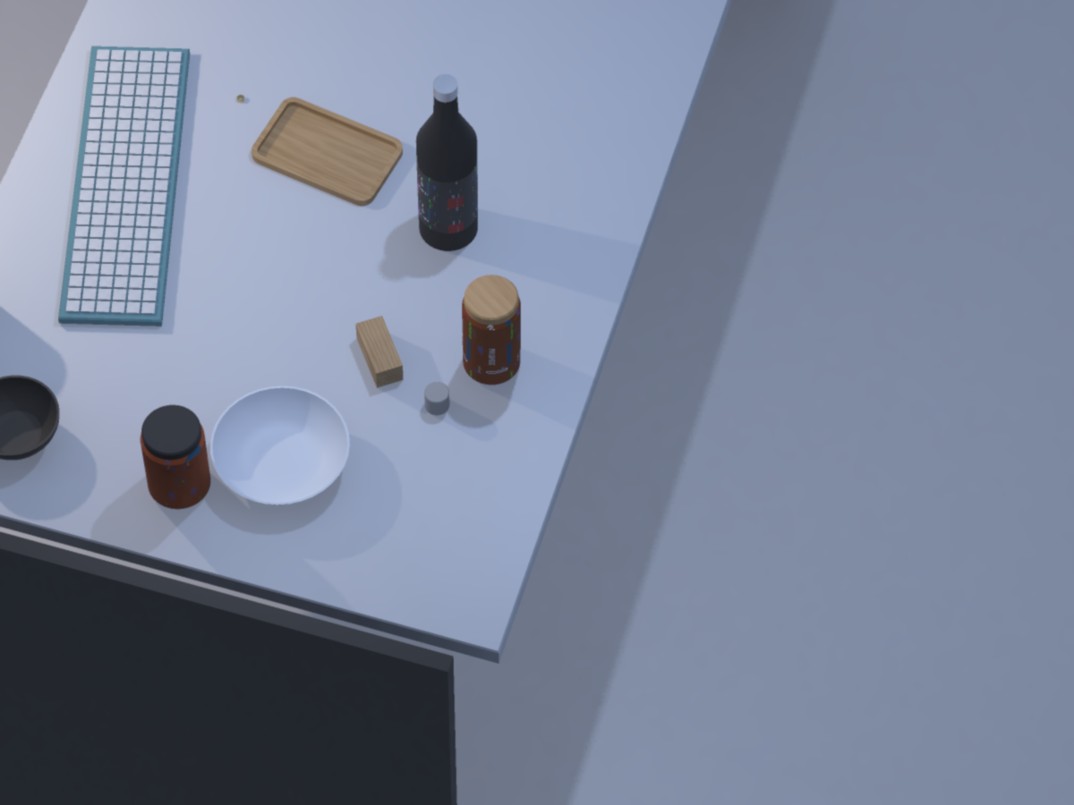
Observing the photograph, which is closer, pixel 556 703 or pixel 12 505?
pixel 12 505

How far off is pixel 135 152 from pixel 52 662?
0.80m

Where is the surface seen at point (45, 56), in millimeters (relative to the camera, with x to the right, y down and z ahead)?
(-762, -536, 5366)

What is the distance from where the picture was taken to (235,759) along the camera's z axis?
4.06m

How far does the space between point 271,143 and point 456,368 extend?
42.2 cm

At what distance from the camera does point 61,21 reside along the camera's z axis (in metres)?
5.40

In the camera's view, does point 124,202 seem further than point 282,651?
Yes

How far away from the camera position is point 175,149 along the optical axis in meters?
4.49

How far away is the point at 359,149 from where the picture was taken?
14.777 feet

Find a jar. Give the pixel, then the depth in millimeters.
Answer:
[174, 457], 4114 millimeters

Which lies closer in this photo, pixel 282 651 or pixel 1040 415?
pixel 282 651

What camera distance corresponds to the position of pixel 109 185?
4456mm

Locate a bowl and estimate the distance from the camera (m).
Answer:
(279, 444), 4.262 m

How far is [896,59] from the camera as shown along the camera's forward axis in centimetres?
537.8

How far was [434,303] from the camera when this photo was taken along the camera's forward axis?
438.0cm

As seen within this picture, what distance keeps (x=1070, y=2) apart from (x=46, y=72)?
1.60 metres

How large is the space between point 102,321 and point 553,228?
588 millimetres

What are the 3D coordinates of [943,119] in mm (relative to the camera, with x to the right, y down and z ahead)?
(625, -435, 5317)

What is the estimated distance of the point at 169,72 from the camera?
4.55 m
